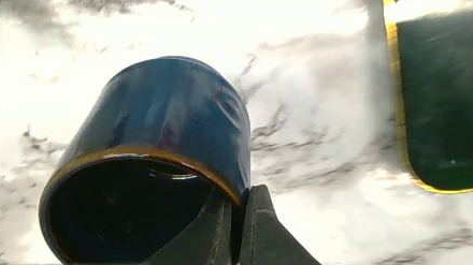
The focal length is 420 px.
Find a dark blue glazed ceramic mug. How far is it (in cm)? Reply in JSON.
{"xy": [162, 141], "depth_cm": 11.8}
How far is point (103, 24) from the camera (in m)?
0.265
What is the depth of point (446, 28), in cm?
26.0
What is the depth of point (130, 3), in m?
0.262
